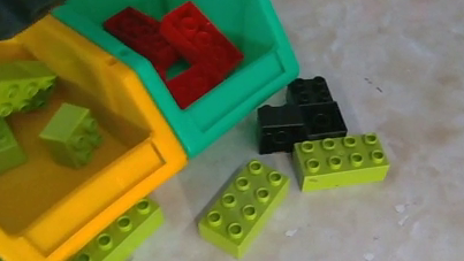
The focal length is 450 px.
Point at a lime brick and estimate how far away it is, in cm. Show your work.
Location: (240, 213)
Opposite edges: (216, 245), (271, 169)
Size in the image = sqrt((271 - 216)**2 + (245 - 169)**2) = 94 px
Real size ~ 6.3 cm
Distance = focal length * real size / size in the image = 450 * 6.3 / 94 = 30.2 cm
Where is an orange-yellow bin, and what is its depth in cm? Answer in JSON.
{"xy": [40, 224], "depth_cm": 24.7}
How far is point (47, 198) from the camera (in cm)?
30.6
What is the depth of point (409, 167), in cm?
34.9
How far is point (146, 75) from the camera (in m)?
0.276
